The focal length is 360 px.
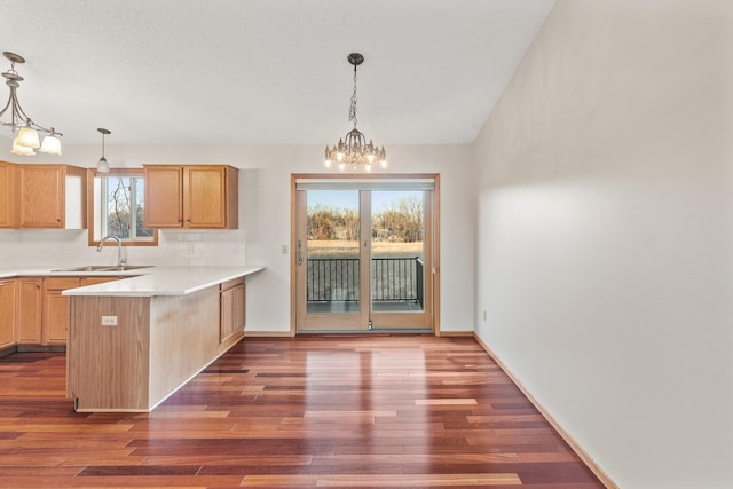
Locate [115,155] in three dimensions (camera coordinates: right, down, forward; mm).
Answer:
(-3243, -1153, 4582)

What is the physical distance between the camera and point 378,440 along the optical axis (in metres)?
2.23

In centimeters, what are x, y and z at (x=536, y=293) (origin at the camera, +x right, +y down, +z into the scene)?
(128, 37, 267)

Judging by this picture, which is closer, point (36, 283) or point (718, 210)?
point (718, 210)

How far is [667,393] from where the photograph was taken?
1.44m

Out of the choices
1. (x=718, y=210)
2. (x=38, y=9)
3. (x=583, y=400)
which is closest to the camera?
(x=718, y=210)

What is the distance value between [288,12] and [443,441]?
306 centimetres

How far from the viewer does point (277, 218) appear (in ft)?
15.3

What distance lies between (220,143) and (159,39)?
1888 mm

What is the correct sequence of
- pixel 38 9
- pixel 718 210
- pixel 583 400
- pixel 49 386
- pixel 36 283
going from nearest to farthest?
1. pixel 718 210
2. pixel 583 400
3. pixel 38 9
4. pixel 49 386
5. pixel 36 283

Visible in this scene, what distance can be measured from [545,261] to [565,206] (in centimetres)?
45

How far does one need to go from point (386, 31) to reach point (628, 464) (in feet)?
9.89

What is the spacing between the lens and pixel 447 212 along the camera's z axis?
182 inches

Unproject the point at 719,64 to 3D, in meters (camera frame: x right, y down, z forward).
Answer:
(1.20, -0.61, 1.21)

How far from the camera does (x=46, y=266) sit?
4457 mm

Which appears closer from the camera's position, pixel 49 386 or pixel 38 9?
pixel 38 9

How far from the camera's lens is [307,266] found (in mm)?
4820

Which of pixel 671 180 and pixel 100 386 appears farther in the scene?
pixel 100 386

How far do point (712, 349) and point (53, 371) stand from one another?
4819mm

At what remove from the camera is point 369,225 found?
4.82 m

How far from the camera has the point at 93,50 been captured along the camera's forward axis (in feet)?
9.43

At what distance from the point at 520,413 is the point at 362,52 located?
3028 millimetres

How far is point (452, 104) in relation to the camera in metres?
3.74
